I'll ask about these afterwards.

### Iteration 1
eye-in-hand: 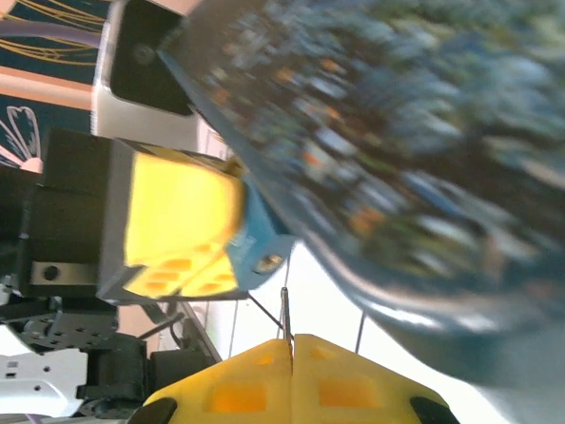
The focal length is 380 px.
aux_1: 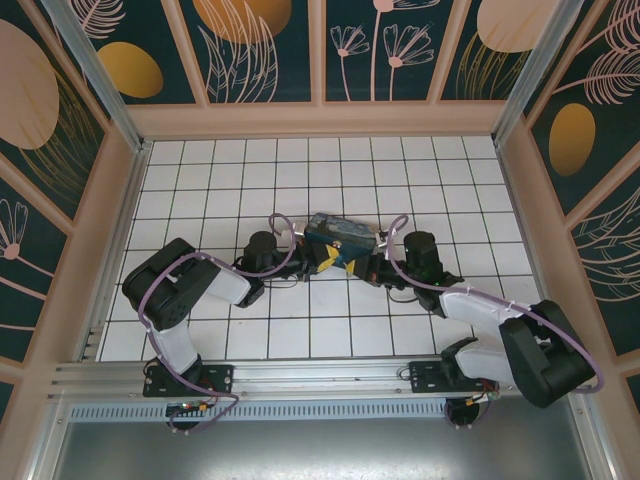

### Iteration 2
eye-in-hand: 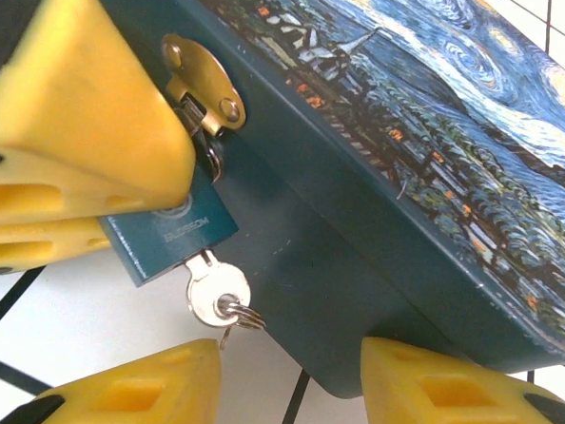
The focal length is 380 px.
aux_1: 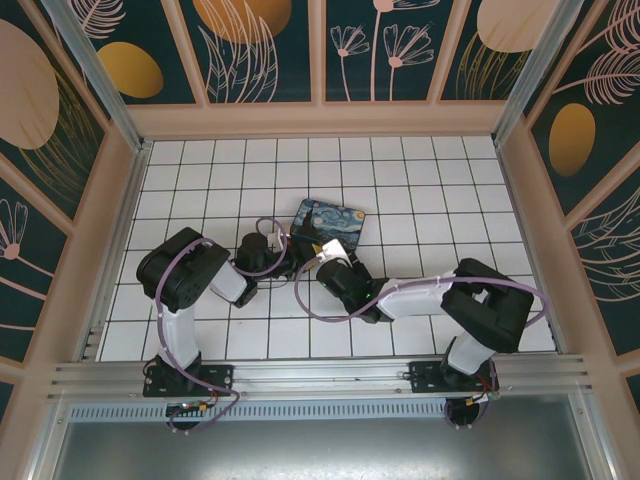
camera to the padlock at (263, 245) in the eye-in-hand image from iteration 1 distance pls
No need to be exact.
10 centimetres

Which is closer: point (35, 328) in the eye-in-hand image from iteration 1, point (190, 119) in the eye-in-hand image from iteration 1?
point (190, 119) in the eye-in-hand image from iteration 1

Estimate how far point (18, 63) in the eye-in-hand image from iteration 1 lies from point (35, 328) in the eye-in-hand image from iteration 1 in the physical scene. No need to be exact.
54 centimetres

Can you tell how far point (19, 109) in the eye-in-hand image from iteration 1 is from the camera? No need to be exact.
61 centimetres

